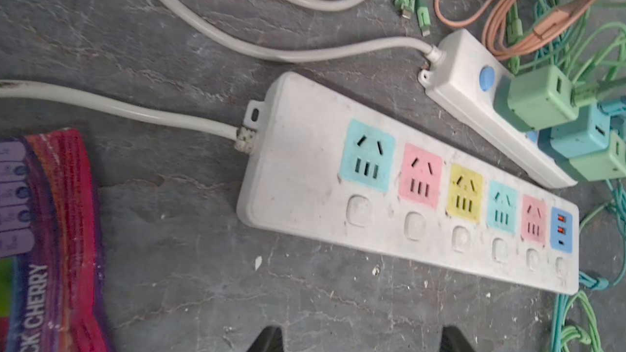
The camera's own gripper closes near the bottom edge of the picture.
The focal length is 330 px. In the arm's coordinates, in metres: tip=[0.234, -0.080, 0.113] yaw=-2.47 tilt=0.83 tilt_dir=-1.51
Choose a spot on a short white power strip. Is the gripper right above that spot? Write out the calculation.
Short white power strip: pixel (464, 82)
Going straight down, the gripper lands at: (259, 289)
Gap right in the picture ≈ 0.138 m
Gap up in the picture ≈ 0.132 m
Picture right, in the arm's axes = (cos(yaw), sin(yaw)) = (cos(-2.47), sin(-2.47)) = (-0.783, -0.622)
Picture up, in the arm's axes = (-sin(yaw), cos(yaw)) = (0.622, -0.783)
Move = gap right × picture right + gap up × picture up = 0.138 × (-0.783, -0.622) + 0.132 × (0.622, -0.783) = (-0.026, -0.189) m
Target = tip + move = (0.234, -0.080) + (-0.026, -0.189) = (0.208, -0.269) m
Length of the move = √((-0.026)² + (-0.189)²) = 0.191 m
Lined up (within 0.02 m)? 0.191 ≥ 0.02, so no
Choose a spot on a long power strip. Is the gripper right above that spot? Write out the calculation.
Long power strip: pixel (350, 179)
Going straight down, the gripper lands at: (259, 289)
Gap right in the picture ≈ 0.040 m
Gap up in the picture ≈ 0.057 m
Picture right, in the arm's axes = (cos(yaw), sin(yaw)) = (cos(-2.47), sin(-2.47)) = (-0.783, -0.622)
Picture up, in the arm's axes = (-sin(yaw), cos(yaw)) = (0.622, -0.783)
Move = gap right × picture right + gap up × picture up = 0.040 × (-0.783, -0.622) + 0.057 × (0.622, -0.783) = (0.004, -0.070) m
Target = tip + move = (0.234, -0.080) + (0.004, -0.070) = (0.238, -0.150) m
Length of the move = √(0.004² + (-0.070)²) = 0.070 m
Lined up (within 0.02 m)? 0.070 ≥ 0.02, so no
